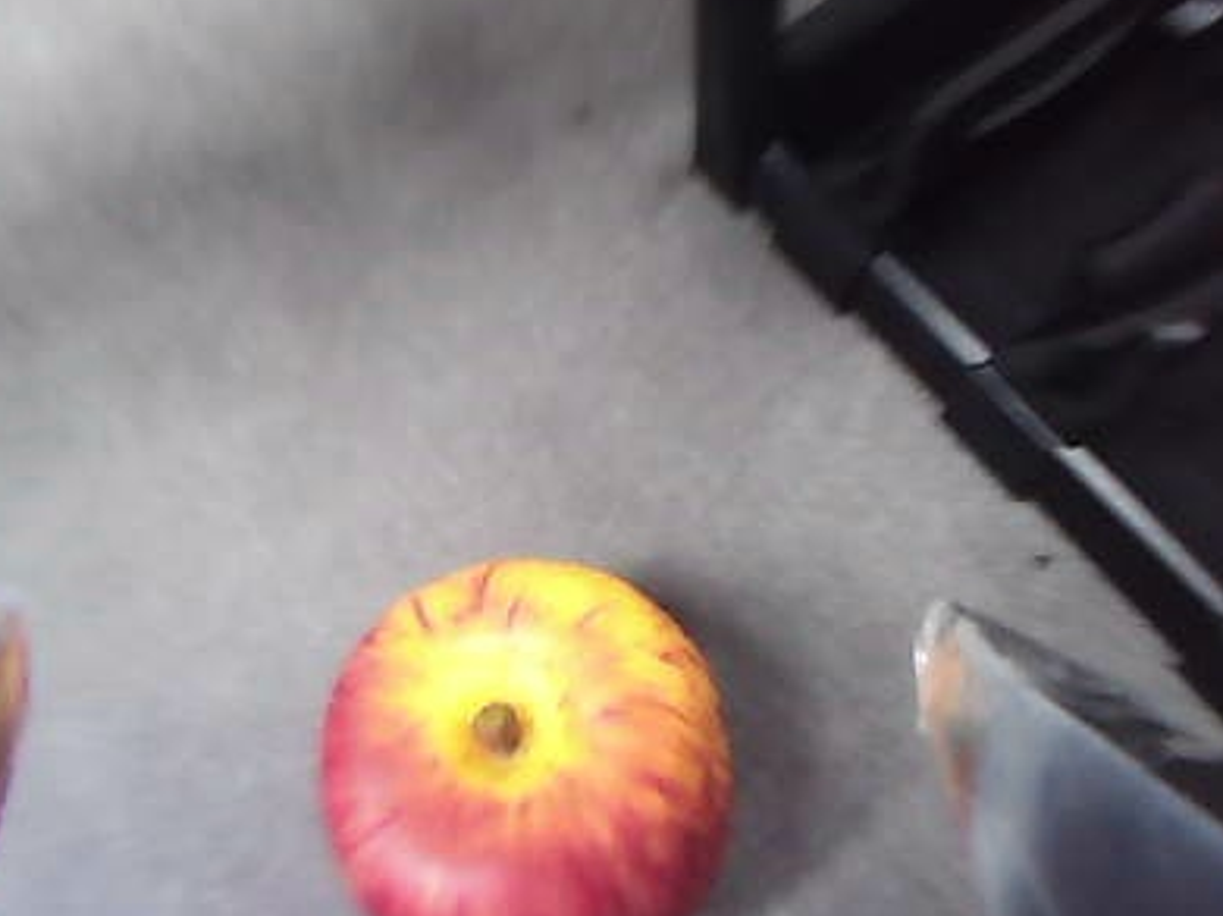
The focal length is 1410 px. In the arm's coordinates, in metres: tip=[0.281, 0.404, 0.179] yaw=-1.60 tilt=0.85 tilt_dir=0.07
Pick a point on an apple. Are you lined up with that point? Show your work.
Apple: at (522, 763)
Going straight down, the gripper lands at: (535, 816)
Error right in the image ≈ -0.002 m
Error up in the image ≈ 0.009 m
Image right, in the arm's axes = (cos(yaw), sin(yaw)) = (cos(-1.60), sin(-1.60)) = (-0.029, -1.000)
Image up, in the arm's axes = (-sin(yaw), cos(yaw)) = (1.000, -0.029)
Move = error right * image right + error up * image up = -0.002 * (-0.029, -1.000) + 0.009 * (1.000, -0.029) = (0.009, 0.002) m
Target = tip + move = (0.281, 0.404) + (0.009, 0.002) = (0.290, 0.406) m
Distance to move = sqrt(0.009^2 + 0.002^2) = 0.009 m
Lined up (within 0.02 m)? 0.009 < 0.02, so yes
